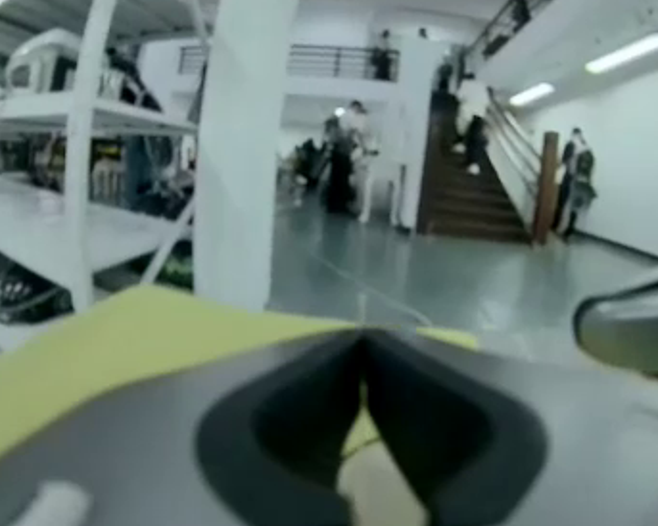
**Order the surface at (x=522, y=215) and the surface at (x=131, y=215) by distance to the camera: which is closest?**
Looking at the surface at (x=522, y=215) and the surface at (x=131, y=215), what sits nearer the lens is the surface at (x=131, y=215).

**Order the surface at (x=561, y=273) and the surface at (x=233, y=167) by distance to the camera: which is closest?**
Looking at the surface at (x=561, y=273) and the surface at (x=233, y=167), what sits nearer the lens is the surface at (x=233, y=167).

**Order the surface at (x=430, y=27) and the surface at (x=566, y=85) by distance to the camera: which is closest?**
Looking at the surface at (x=430, y=27) and the surface at (x=566, y=85), what sits nearer the lens is the surface at (x=566, y=85).

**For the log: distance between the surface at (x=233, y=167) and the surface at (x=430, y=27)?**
The distance of the surface at (x=233, y=167) from the surface at (x=430, y=27) is about 6.7 m.

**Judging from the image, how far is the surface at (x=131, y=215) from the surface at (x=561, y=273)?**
The real-world distance between the surface at (x=131, y=215) and the surface at (x=561, y=273) is approximately 2.7 m.

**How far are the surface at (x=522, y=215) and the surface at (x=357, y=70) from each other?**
The actual distance between the surface at (x=522, y=215) and the surface at (x=357, y=70) is close to 4.7 m.

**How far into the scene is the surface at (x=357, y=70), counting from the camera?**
The depth of the surface at (x=357, y=70) is 5.4 m.

